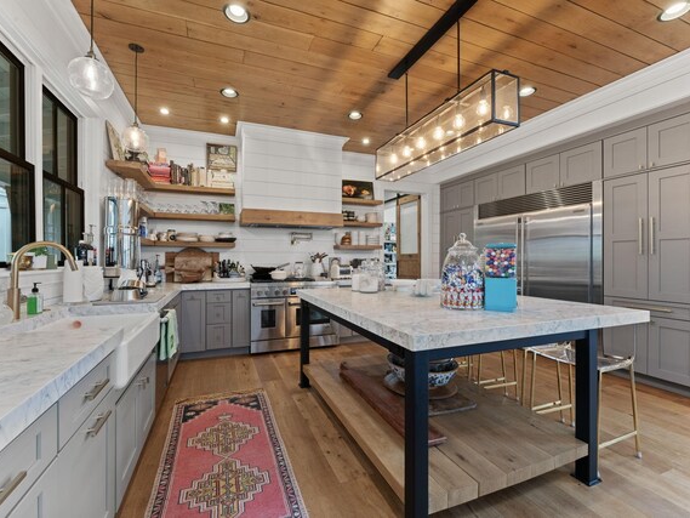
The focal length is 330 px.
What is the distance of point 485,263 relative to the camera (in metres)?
1.74

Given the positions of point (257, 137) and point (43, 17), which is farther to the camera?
point (257, 137)

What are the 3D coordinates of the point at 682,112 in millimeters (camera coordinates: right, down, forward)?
(2840, -1238, 2814)

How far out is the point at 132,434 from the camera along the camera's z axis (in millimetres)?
1717

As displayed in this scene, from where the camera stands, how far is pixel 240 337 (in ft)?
13.2

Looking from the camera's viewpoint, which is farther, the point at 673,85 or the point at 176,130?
the point at 176,130

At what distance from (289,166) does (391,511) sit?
392 centimetres

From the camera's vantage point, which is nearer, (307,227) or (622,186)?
(622,186)

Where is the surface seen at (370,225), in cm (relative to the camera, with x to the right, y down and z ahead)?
(40, -54, 527)

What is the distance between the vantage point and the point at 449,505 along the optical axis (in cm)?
133

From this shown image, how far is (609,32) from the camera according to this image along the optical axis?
2.39 metres

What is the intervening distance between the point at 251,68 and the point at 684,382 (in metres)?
4.57

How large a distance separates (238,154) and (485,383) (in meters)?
4.10

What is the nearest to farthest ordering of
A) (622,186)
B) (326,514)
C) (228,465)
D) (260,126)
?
(326,514), (228,465), (622,186), (260,126)

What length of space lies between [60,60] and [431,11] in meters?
2.57

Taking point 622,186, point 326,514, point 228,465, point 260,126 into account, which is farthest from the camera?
point 260,126

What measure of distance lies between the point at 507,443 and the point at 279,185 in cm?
376

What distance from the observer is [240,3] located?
2137 mm

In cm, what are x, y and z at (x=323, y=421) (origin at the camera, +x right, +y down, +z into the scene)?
(-16, 119, 242)

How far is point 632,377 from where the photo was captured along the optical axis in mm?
1923

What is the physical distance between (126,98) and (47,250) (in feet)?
6.70

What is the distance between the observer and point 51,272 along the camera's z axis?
213 cm

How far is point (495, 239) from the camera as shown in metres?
4.51
